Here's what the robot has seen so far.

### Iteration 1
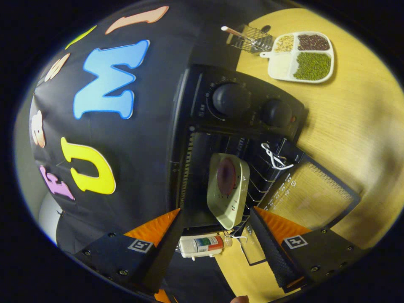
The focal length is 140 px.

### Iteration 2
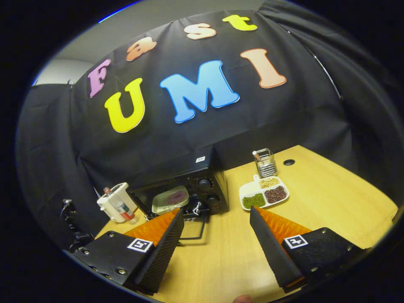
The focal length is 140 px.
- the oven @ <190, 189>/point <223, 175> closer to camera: the oven @ <190, 189>
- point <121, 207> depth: 458 mm
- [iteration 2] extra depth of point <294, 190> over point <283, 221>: 252 mm
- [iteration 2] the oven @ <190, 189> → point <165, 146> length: 398 mm
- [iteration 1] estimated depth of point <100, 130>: 432 mm
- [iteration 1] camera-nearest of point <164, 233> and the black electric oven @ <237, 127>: point <164, 233>
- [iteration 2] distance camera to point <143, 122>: 708 mm
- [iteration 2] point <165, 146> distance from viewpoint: 729 mm
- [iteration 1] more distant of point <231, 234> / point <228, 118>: point <231, 234>
